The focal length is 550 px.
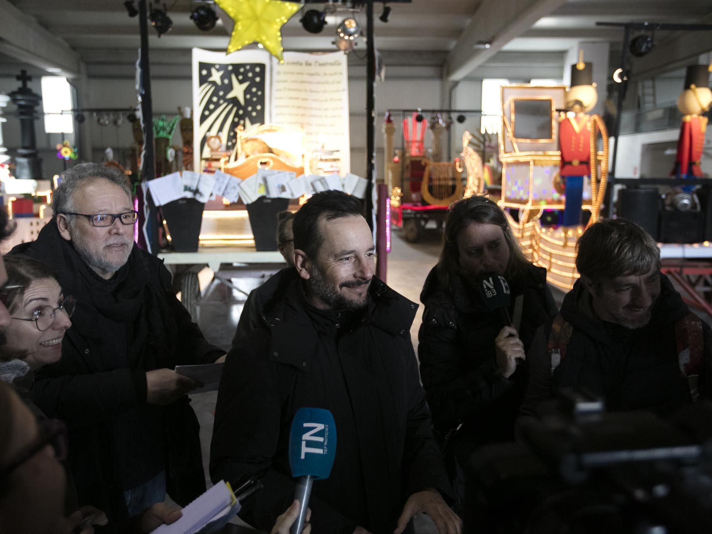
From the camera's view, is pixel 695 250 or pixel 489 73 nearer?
pixel 695 250

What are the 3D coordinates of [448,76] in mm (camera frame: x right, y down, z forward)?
(2937, -6066, 17557)

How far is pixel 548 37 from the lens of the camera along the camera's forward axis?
14.5 meters

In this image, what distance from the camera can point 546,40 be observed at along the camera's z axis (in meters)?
15.0

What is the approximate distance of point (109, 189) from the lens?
75.2 inches

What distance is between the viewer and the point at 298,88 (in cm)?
559

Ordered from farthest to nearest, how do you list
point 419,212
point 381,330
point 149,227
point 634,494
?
point 419,212, point 149,227, point 381,330, point 634,494

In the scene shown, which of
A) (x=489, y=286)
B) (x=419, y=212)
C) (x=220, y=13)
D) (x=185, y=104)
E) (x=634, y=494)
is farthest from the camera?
(x=185, y=104)

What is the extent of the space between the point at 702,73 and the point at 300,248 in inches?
281

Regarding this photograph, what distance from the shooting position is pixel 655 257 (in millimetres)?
1661

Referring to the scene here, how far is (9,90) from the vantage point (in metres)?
17.4

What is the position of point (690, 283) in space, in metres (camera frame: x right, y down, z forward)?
(3.41, 0.17, 5.70)

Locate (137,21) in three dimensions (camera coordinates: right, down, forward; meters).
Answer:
(-5.48, -6.16, 13.60)

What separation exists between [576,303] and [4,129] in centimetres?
2119

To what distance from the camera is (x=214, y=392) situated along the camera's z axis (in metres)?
4.41

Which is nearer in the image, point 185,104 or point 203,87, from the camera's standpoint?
point 203,87

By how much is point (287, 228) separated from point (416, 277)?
5.74m

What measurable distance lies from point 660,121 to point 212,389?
689 inches

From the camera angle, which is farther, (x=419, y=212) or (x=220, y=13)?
(x=419, y=212)

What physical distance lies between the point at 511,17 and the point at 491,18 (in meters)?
1.40

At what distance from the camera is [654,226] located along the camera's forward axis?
589 centimetres

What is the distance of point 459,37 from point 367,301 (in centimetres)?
1594

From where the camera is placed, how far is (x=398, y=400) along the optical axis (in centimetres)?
147
